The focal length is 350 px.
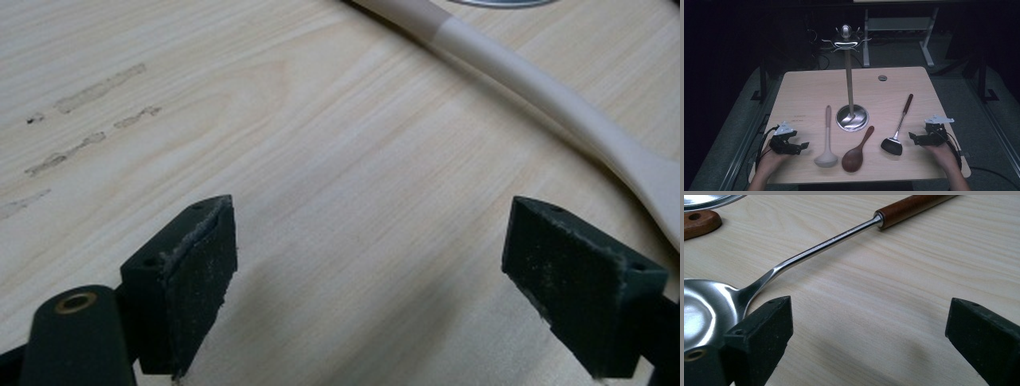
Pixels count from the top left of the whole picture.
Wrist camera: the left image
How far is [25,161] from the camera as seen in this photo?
13.0 cm

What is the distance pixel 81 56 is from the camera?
0.16 meters

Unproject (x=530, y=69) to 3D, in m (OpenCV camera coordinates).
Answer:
(0.080, -0.052, 0.145)

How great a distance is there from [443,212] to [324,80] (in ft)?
0.26

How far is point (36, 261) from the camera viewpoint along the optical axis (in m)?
0.11

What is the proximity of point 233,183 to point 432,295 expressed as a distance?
3.20 inches

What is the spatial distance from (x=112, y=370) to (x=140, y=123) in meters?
0.12

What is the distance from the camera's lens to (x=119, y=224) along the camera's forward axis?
12.0 centimetres

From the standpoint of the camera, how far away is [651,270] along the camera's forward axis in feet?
0.20

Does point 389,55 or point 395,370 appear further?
point 389,55

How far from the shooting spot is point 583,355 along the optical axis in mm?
72

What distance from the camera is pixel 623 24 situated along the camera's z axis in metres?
0.19

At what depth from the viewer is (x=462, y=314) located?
0.11 metres

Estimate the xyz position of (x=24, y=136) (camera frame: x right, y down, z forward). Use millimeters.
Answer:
(-123, -22, 135)

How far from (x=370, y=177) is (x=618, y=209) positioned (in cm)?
9.7

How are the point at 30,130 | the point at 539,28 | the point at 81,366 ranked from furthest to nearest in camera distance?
the point at 539,28 > the point at 30,130 > the point at 81,366

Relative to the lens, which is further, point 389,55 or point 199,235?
point 389,55
